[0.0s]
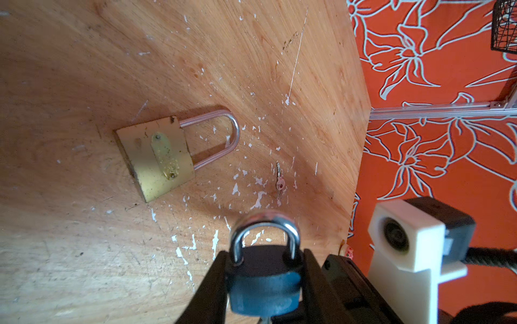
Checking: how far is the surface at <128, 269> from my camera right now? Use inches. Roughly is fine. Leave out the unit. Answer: 6
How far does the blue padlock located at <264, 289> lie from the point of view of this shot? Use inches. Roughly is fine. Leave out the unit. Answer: 3
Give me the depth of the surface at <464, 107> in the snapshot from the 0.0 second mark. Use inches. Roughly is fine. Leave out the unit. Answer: 25
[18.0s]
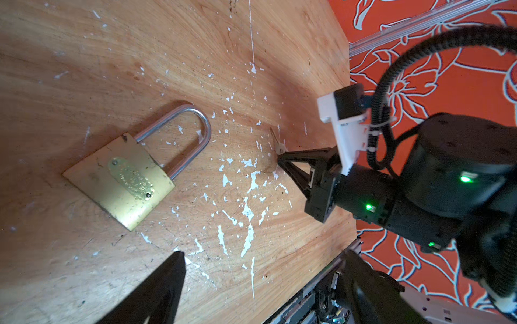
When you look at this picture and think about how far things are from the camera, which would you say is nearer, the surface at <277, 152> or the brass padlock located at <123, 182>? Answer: brass padlock located at <123, 182>
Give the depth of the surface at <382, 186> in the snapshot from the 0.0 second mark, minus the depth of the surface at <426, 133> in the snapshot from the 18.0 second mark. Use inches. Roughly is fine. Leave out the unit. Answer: 22
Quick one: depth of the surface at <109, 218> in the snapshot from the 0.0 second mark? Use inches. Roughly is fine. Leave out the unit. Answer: 5
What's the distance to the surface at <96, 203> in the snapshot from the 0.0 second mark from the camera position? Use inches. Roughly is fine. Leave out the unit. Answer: 5
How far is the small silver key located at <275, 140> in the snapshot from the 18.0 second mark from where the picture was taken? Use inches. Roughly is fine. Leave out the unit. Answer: 12
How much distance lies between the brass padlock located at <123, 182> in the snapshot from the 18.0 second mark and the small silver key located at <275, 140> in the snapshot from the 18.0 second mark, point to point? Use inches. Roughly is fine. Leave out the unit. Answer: 9
